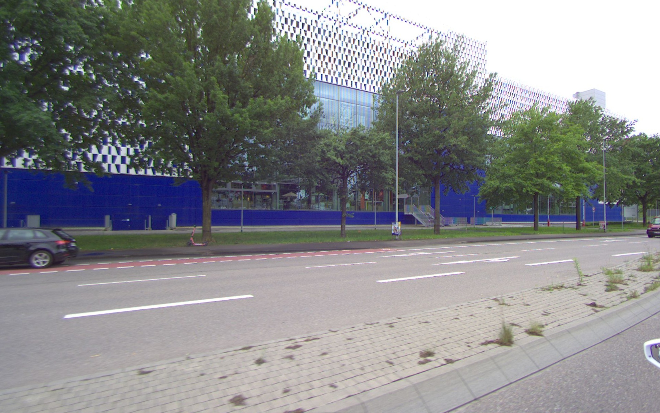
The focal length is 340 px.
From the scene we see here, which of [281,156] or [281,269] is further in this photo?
[281,156]

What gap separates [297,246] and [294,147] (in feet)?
19.9

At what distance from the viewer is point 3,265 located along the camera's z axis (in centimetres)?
1215

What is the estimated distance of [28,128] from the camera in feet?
51.8

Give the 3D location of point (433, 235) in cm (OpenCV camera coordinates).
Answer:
(771, 193, 2592)

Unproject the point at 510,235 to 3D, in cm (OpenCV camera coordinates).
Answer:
(1400, 198, 2667)

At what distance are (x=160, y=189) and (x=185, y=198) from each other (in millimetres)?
2392

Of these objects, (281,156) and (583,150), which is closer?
(281,156)

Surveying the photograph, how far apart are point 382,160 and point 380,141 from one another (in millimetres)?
2122

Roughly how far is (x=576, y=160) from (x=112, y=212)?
4817 cm

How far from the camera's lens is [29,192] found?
27.9 meters

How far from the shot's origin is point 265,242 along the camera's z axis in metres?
20.5

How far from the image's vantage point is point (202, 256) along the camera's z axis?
47.8 feet

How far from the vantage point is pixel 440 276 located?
8350 mm

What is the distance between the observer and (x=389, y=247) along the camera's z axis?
1848cm

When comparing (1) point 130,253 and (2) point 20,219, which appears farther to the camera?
(2) point 20,219

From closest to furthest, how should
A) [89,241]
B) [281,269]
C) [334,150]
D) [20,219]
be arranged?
[281,269]
[89,241]
[334,150]
[20,219]

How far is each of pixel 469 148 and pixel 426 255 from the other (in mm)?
15997

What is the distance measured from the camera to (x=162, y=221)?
3265 cm

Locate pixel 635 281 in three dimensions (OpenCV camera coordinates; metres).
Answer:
(6.12, 1.41, 6.84)

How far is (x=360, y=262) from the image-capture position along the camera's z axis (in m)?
11.6

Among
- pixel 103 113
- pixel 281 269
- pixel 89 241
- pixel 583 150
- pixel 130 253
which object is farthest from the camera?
pixel 583 150

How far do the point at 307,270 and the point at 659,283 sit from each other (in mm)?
7873
